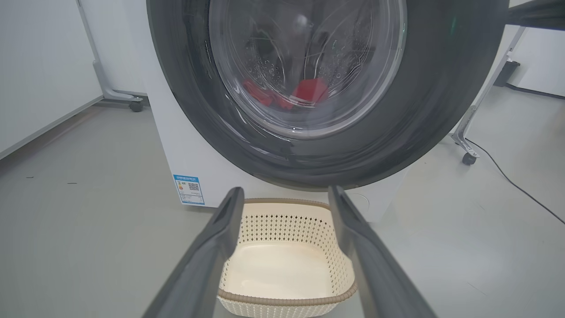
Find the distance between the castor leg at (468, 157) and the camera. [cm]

94.6 cm

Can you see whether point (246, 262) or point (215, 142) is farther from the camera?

Point (246, 262)

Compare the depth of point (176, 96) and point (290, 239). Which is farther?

Point (290, 239)

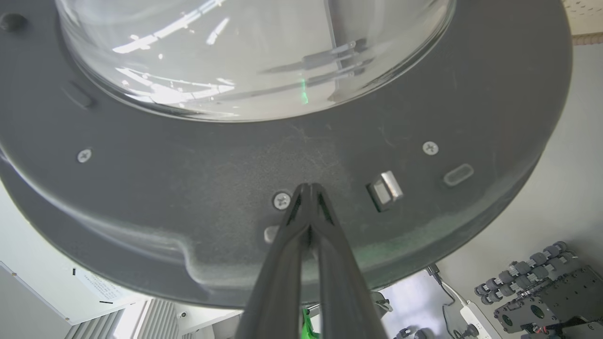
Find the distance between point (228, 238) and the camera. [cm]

12.2 cm

